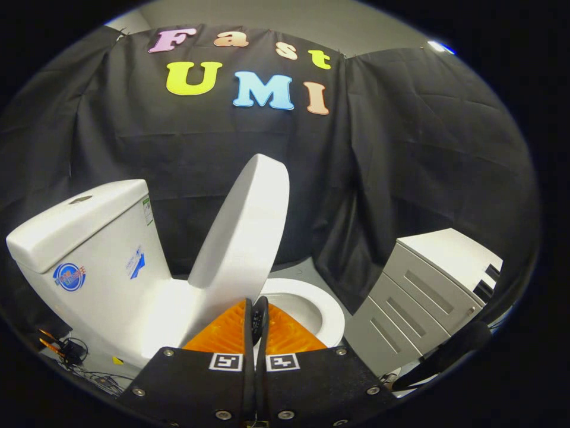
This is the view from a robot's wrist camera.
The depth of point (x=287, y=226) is 46.6 inches.
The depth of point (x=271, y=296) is 17.4 inches.
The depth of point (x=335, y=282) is 43.4 inches.
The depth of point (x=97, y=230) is 6.3 inches.
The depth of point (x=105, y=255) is 6.8 inches.
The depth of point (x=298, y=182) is 45.5 inches.
